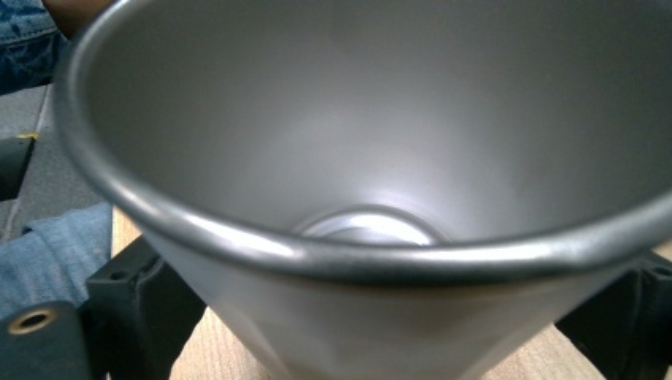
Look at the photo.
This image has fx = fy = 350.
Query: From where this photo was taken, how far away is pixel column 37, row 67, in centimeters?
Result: About 26 centimeters.
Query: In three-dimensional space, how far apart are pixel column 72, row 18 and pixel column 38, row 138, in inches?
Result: About 48 inches.
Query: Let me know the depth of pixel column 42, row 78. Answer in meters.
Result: About 0.27 meters.
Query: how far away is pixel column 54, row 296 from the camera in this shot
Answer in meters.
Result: About 0.22 meters.
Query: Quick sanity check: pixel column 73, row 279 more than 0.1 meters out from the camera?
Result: Yes.
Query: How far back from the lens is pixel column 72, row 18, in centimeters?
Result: About 25 centimeters.
